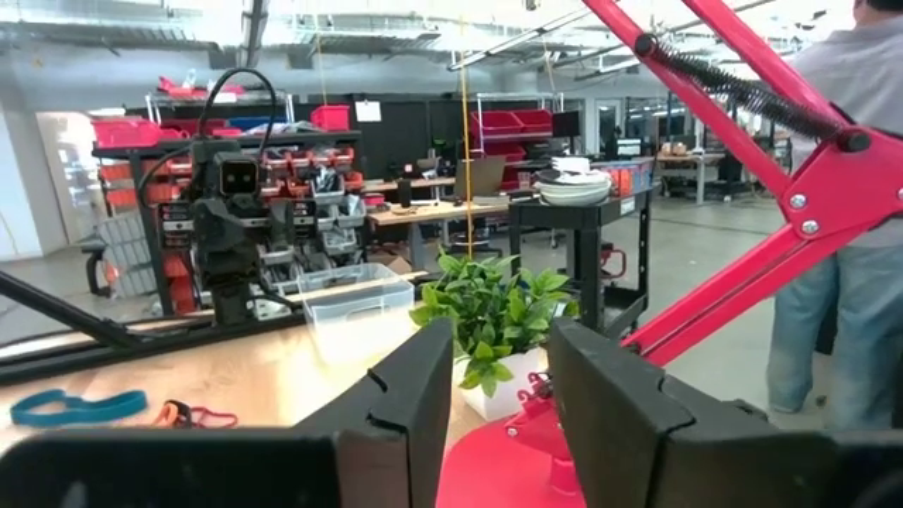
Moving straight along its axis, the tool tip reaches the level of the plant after 260mm.
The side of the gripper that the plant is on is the right.
